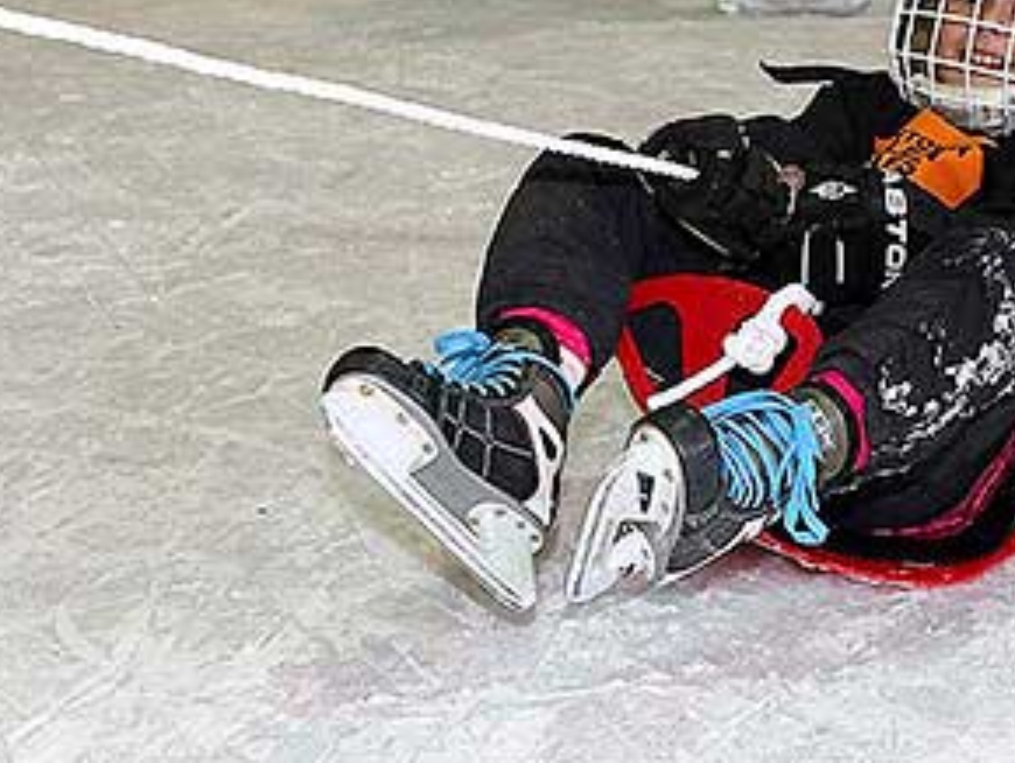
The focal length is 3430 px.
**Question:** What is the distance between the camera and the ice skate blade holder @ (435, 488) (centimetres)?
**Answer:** roughly 296.2 cm

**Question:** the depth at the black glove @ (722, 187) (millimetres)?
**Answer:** roughly 3177 mm

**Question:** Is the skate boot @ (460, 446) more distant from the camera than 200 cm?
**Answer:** yep

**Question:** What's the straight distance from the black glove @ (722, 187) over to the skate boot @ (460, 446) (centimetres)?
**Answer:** roughly 36.8 cm

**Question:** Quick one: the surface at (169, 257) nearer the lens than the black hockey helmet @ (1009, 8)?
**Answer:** nope

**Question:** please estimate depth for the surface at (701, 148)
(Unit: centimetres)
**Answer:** roughly 320.8 cm

